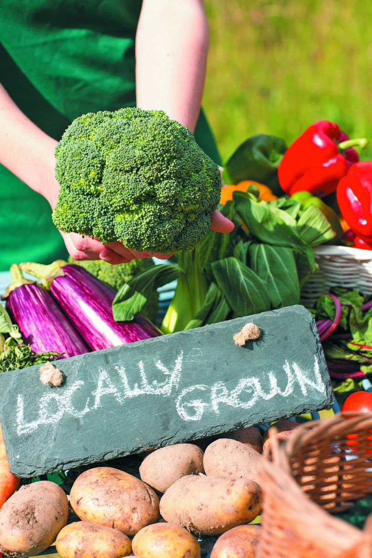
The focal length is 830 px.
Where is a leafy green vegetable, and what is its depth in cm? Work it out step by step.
Pixel: (235, 267)
Endpoints: (116, 318), (327, 221)
Apparent size = √((327 − 116)² + (318 − 221)²) = 232 px
True size ≈ 26.8 cm
Distance = focal length × true size / apparent size = 830 × 26.8 / 232 = 95.9 cm
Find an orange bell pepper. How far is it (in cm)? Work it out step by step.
Pixel: (244, 188)
Endpoints: (221, 190), (276, 195)
Apparent size = √((276 − 221)² + (195 − 190)²) = 55 px
True size ≈ 7.5 cm
Distance = focal length × true size / apparent size = 830 × 7.5 / 55 = 113.2 cm
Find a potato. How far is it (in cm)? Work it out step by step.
Pixel: (211, 502)
Endpoints: (160, 506), (262, 499)
Apparent size = √((262 − 160)² + (506 − 499)²) = 102 px
True size ≈ 8.9 cm
Distance = focal length × true size / apparent size = 830 × 8.9 / 102 = 72.4 cm
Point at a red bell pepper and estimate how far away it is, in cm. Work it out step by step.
Pixel: (318, 160)
Endpoints: (282, 188), (363, 139)
Apparent size = √((363 − 282)² + (188 − 139)²) = 95 px
True size ≈ 12.6 cm
Distance = focal length × true size / apparent size = 830 × 12.6 / 95 = 110.1 cm
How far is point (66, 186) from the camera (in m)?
0.81
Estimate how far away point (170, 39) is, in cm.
97.1
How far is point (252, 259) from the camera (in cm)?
95.5
